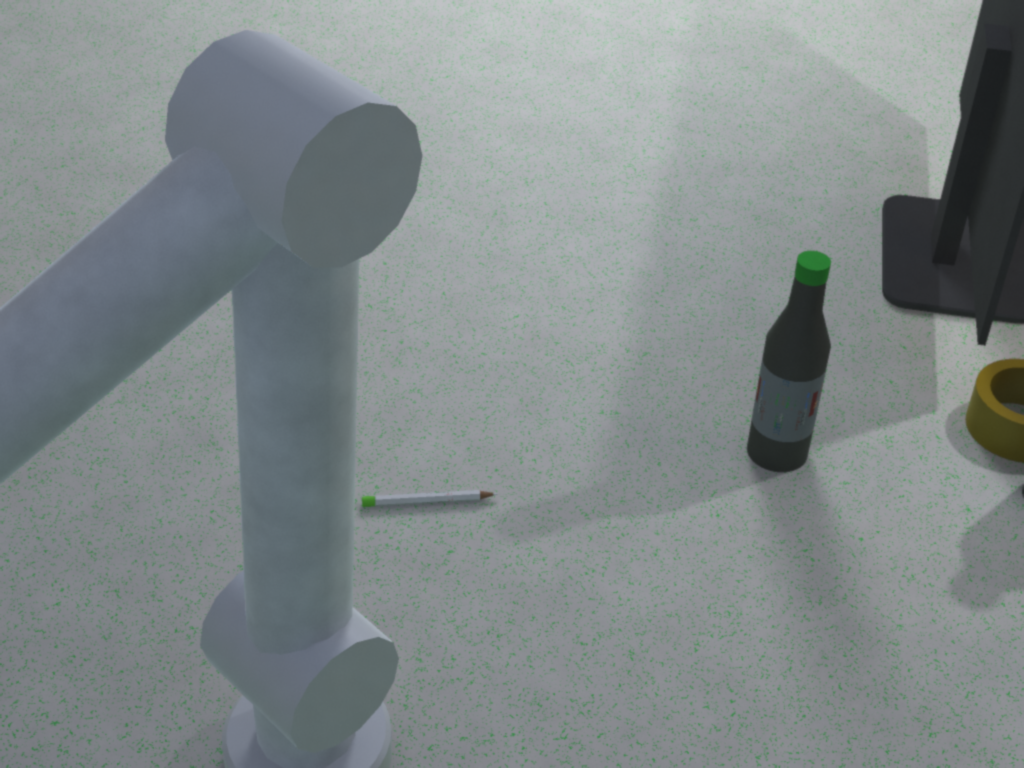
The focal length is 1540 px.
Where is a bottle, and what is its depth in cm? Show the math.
Position in the image: (792, 372)
Edge pixels: (763, 355), (826, 367)
Span in the image = √((826 − 763)² + (367 − 355)²) = 64 px
True span ≈ 5.8 cm
Distance from the camera = focal length × true span ÷ span in the image = 1540 × 5.8 ÷ 64 = 139.6 cm
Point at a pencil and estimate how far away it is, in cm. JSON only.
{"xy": [425, 498], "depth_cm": 143.3}
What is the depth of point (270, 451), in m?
0.97
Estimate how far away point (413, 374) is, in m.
1.58
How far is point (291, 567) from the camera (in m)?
1.03
